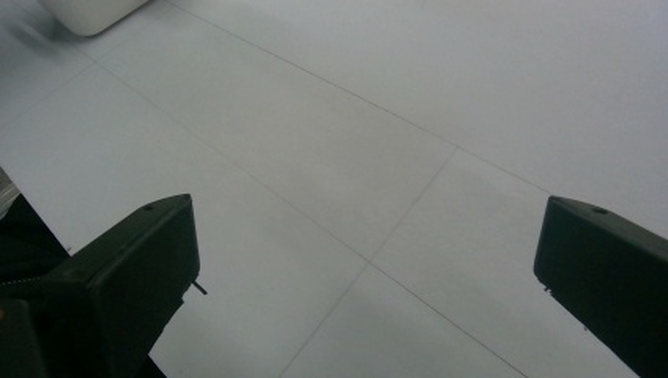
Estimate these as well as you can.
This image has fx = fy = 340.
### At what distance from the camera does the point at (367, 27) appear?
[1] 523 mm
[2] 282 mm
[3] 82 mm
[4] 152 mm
2

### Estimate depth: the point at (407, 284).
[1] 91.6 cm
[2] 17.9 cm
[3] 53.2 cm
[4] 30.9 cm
2

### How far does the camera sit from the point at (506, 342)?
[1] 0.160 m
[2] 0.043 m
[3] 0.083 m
1

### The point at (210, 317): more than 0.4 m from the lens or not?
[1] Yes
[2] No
2

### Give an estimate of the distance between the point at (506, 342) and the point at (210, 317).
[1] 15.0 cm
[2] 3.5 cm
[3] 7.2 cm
1

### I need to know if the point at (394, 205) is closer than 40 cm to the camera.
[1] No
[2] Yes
2

